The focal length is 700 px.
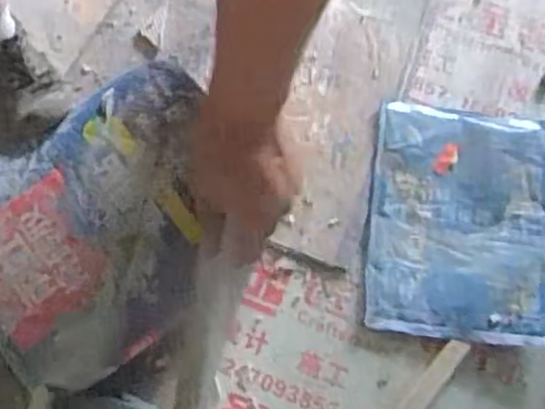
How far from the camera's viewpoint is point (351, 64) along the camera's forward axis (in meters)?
1.086

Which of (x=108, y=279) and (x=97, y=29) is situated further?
(x=97, y=29)

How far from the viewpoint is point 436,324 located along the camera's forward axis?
97.9 centimetres

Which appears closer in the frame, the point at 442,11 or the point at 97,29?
the point at 97,29

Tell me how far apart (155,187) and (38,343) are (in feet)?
0.801

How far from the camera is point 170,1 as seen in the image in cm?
106.5

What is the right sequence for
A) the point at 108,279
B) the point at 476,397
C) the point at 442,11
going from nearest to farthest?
1. the point at 108,279
2. the point at 476,397
3. the point at 442,11

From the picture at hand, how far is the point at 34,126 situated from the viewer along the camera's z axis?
2.964 ft

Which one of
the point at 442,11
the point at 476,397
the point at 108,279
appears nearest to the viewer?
the point at 108,279

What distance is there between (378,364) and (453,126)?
36.6cm

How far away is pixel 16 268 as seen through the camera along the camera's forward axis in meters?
0.838

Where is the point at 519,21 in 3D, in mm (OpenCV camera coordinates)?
(367, -276, 1144)

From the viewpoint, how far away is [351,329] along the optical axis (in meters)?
0.973

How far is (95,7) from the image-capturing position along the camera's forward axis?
3.422 feet

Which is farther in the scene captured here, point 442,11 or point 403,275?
point 442,11

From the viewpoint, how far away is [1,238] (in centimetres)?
84.5

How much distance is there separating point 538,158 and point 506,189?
0.202 ft

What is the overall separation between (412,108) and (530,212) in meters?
0.216

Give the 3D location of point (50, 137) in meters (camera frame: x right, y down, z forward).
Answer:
(-0.292, -0.089, 0.896)

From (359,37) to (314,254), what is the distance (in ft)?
1.135

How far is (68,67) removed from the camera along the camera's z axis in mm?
1007

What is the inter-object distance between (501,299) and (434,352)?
11.4 cm

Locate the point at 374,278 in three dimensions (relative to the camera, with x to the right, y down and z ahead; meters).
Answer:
(0.136, 0.101, 0.989)
